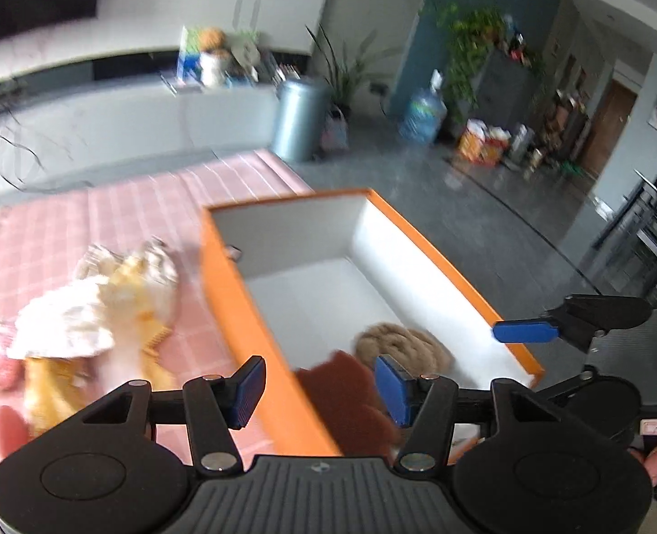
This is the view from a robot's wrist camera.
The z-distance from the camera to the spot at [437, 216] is 1.590 m.
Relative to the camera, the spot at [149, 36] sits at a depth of 1.162 m.
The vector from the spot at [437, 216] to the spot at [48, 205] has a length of 1.550 m.
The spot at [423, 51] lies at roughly 2.065 m from the camera.
